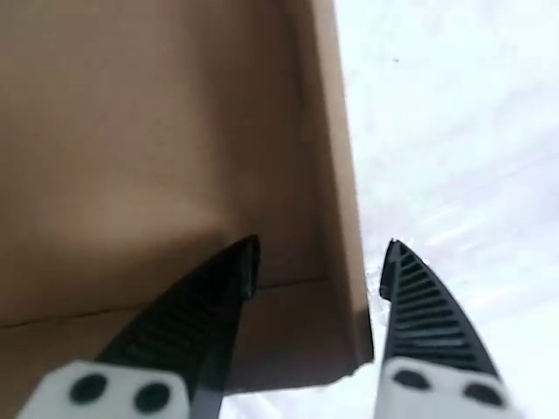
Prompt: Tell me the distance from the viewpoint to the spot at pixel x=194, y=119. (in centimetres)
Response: 14.7

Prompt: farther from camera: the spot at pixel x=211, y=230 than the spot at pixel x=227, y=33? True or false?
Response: true

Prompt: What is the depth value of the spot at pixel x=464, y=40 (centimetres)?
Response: 14.1

